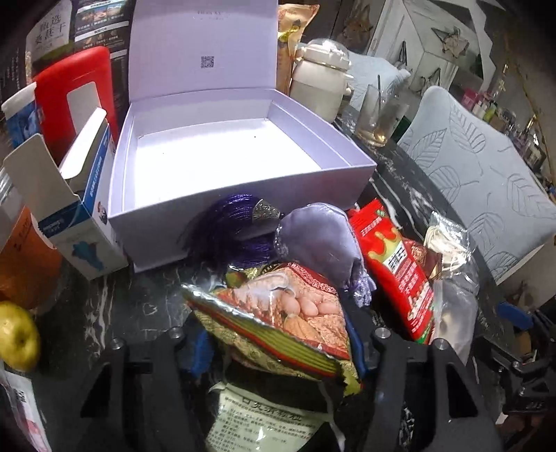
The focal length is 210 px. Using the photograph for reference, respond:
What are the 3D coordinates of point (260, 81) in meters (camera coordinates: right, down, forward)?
(-0.026, -0.236, 0.264)

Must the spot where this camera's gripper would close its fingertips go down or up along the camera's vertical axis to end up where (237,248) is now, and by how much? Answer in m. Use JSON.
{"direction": "up", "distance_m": 0.025}

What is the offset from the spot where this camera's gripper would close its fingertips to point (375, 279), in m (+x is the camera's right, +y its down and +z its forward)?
(0.072, -0.002, 0.011)

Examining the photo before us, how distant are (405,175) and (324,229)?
306 mm

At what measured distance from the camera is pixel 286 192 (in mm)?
149

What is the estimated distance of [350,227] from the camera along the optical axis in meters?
0.112

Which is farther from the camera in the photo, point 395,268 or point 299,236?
point 395,268

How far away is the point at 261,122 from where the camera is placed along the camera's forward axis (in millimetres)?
303

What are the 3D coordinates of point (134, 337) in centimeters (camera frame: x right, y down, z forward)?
(-9.4, 6.7, 10.5)

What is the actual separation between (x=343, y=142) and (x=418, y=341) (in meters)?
0.207

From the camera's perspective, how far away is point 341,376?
64 millimetres

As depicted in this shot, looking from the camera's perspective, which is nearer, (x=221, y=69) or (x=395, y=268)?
(x=395, y=268)

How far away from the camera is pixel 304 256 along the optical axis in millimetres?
114

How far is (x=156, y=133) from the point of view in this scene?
0.792 ft

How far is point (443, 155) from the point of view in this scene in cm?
35.0

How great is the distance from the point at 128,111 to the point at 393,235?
31.1 cm

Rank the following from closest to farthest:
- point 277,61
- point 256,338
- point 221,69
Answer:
point 256,338 → point 221,69 → point 277,61

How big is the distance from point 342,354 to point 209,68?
336 mm

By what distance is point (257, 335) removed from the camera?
0.243 feet

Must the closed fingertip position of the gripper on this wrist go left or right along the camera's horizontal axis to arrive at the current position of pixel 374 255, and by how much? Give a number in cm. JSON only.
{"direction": "right", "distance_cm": 7.1}

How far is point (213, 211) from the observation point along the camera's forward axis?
12.7cm

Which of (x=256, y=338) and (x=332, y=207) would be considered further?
(x=332, y=207)

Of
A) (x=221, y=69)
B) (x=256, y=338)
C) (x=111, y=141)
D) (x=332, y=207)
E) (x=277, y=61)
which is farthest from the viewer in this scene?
(x=277, y=61)

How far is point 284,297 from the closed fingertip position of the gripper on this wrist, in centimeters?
4.5

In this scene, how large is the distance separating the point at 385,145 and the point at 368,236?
0.343 meters

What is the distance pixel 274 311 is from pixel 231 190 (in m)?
0.076

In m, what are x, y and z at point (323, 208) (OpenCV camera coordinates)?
(0.024, -0.014, 0.109)
